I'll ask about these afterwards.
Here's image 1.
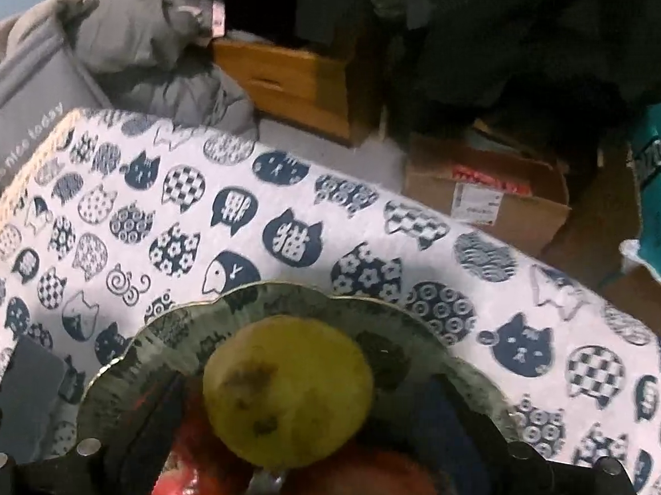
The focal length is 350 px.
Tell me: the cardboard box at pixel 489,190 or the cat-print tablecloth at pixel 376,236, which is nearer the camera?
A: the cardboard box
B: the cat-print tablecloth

B

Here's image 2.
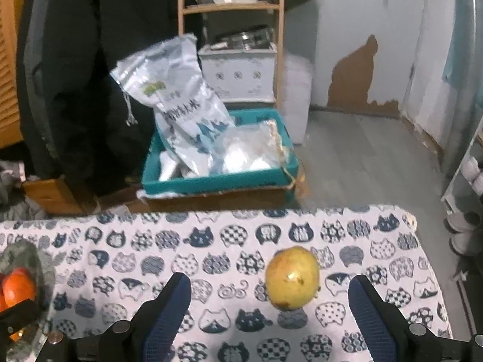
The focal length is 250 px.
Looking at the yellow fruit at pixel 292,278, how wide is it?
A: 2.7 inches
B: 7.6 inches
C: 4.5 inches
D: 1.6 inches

A

